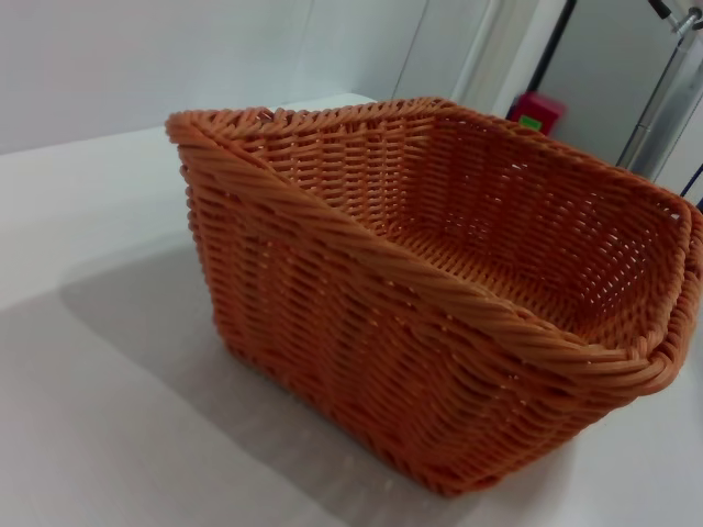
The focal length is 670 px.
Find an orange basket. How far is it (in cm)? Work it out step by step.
Pixel: (364, 329)
Edges: (186, 182), (663, 388)
Apparent size = sqrt((663 - 186)**2 + (388 - 182)**2) = 520 px
Actual size ~ 19.8 cm
Depth = focal length * actual size / apparent size = 670 * 19.8 / 520 = 25.5 cm
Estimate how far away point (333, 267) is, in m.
0.255
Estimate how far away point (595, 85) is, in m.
3.178
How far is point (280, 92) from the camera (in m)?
0.699
